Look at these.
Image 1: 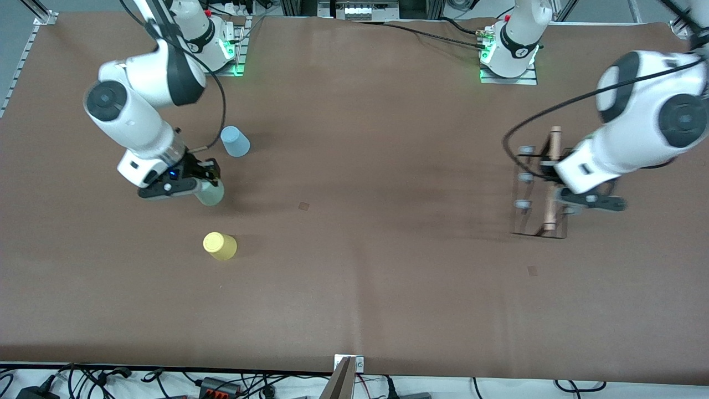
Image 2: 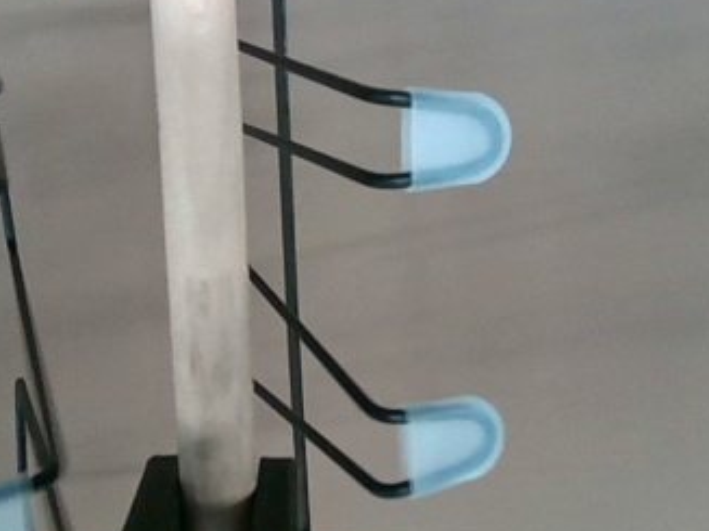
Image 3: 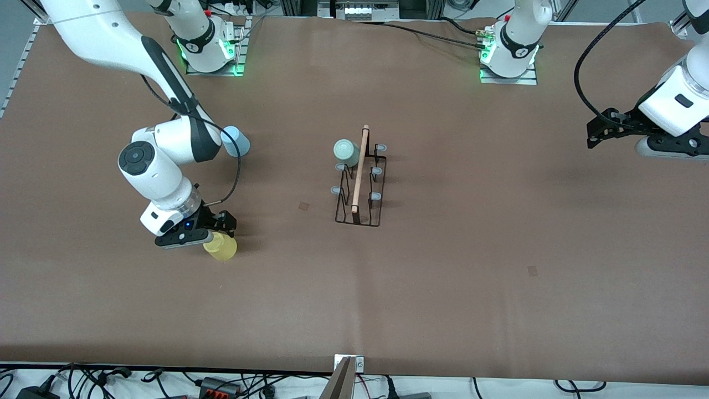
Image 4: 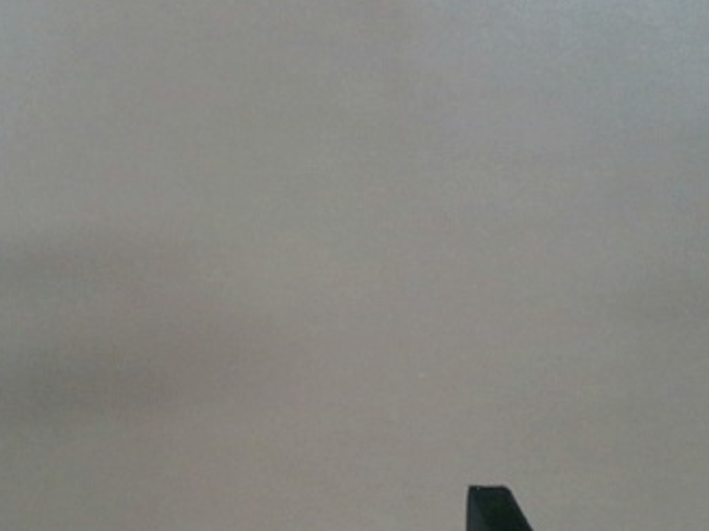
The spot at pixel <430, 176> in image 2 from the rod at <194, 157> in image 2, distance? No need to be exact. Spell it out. fifty-eight millimetres
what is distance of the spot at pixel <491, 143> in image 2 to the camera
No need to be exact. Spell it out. one hundred sixty-four millimetres
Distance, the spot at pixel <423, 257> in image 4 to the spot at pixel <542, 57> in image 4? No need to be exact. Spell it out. one hundred fifty-two millimetres
